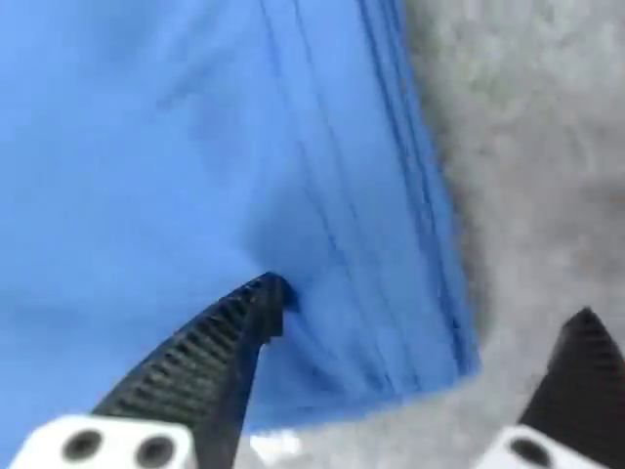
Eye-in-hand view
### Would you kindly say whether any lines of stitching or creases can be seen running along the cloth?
Yes, there are lines running along the cloth near its edge.

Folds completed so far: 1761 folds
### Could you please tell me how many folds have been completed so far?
So far, 1761 folds have been completed.

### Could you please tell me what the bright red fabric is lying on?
The fabric is actually blue rather than red, and it is lying on a mottled grey surface.

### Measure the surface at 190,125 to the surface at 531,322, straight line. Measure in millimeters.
roughly 112 mm

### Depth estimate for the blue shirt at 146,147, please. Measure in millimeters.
roughly 121 mm

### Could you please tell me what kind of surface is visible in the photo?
A mottled grey surface

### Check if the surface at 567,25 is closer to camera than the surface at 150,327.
yes

